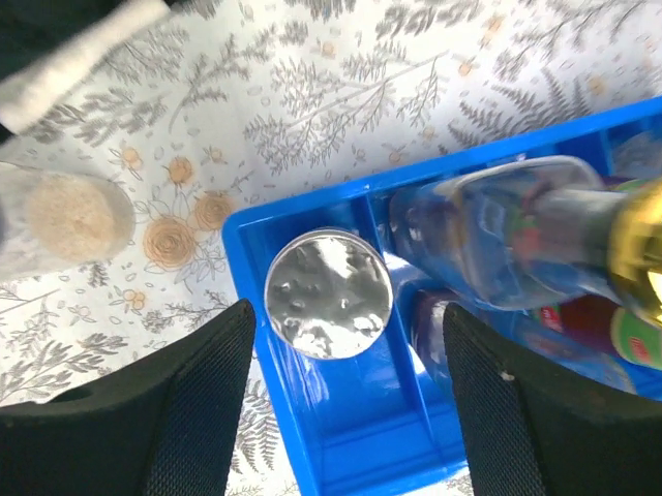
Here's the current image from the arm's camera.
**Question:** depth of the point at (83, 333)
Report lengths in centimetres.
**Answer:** 35.3 cm, roughly.

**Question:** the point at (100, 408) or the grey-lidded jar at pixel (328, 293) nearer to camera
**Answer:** The closer one is the point at (100, 408).

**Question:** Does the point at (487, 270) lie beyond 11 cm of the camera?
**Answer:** yes

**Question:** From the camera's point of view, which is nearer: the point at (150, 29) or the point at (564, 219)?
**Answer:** Pretty sure it's the point at (564, 219).

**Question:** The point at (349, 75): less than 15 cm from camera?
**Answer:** no

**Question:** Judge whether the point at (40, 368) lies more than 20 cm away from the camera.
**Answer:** yes

